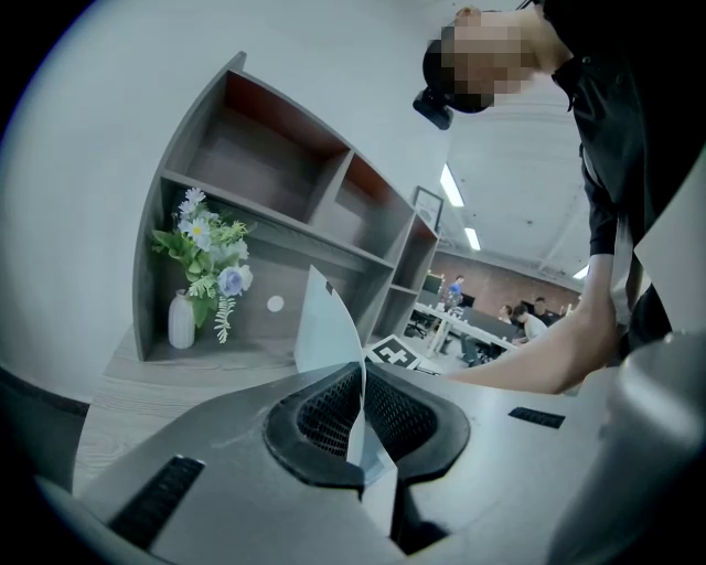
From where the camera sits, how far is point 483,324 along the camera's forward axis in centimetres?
206.5

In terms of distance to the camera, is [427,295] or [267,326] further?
[427,295]

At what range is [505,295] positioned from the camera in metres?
3.749

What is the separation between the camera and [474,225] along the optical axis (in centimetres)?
332.4

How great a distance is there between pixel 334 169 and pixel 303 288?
0.347 metres

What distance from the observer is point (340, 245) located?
15.66 inches

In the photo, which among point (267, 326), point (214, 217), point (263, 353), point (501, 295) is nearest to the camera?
point (214, 217)

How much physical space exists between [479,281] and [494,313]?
102.6 cm

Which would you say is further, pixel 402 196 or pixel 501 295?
pixel 501 295

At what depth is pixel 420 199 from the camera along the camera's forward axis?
709 millimetres

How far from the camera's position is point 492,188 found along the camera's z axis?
1.978 metres

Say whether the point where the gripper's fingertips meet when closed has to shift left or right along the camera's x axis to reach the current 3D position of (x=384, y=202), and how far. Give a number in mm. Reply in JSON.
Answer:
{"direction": "right", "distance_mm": 89}

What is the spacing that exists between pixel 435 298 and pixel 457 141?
2305 millimetres

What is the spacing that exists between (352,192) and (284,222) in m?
0.302

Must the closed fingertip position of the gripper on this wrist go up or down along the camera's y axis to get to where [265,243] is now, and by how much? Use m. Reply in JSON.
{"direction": "up", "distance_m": 0.150}

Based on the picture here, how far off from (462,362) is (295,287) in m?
3.547

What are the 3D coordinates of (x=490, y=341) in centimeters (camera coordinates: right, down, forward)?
(185.1, 84.0, 188.6)

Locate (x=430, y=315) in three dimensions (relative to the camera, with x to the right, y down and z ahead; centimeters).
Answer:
(171.4, 78.8, 366.9)

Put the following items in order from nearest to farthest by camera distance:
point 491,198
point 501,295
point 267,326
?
point 267,326 → point 491,198 → point 501,295

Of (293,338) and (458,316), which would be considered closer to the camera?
(293,338)

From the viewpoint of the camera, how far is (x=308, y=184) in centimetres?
40.7

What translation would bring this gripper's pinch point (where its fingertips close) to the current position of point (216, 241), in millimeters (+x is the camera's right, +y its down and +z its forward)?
(-224, -115, 98)

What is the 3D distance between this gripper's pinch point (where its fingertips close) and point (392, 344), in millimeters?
150

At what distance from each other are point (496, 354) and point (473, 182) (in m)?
2.816

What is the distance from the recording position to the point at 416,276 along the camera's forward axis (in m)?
0.766

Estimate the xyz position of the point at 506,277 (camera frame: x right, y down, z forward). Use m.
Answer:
(4.239, -0.109, 3.796)

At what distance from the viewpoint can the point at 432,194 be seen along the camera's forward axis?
0.717 metres
